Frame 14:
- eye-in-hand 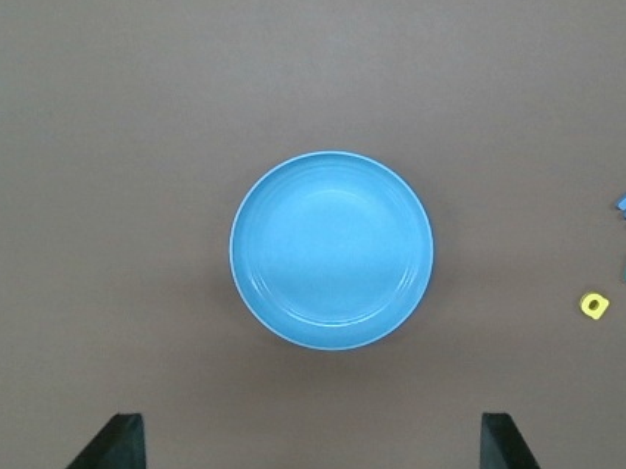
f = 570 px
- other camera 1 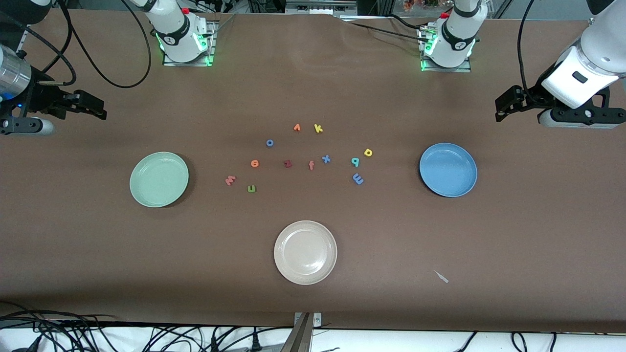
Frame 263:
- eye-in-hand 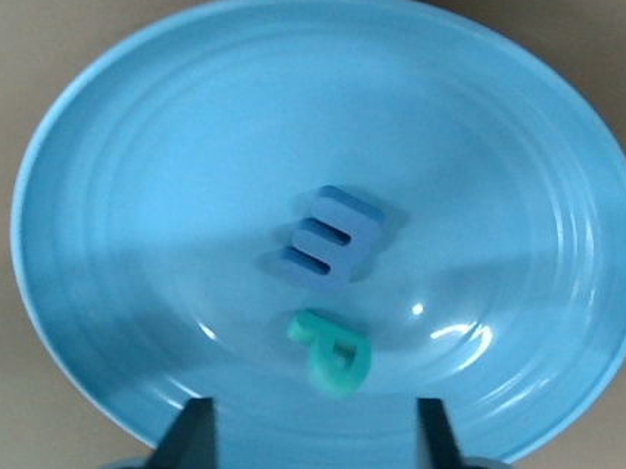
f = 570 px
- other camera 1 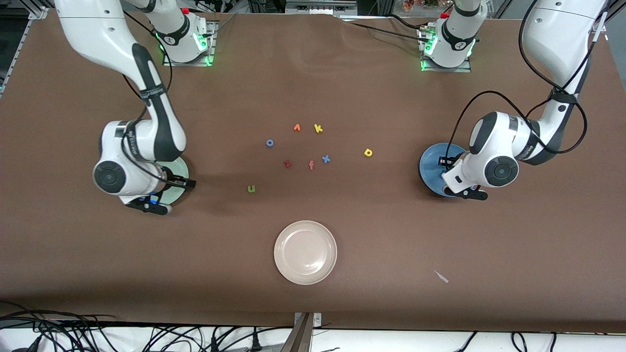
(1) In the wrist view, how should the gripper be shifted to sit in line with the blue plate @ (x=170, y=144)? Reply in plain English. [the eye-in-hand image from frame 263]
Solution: Just 45 mm to the left and 81 mm up.
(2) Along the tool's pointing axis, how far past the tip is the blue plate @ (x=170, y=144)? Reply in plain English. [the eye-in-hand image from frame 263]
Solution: About 18 mm, forward only.
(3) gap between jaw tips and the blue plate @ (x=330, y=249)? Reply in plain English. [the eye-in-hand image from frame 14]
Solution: It's 411 mm.
